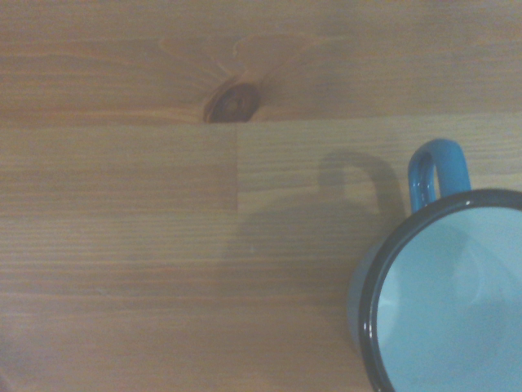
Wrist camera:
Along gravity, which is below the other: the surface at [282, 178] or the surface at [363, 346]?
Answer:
The surface at [282, 178] is lower.
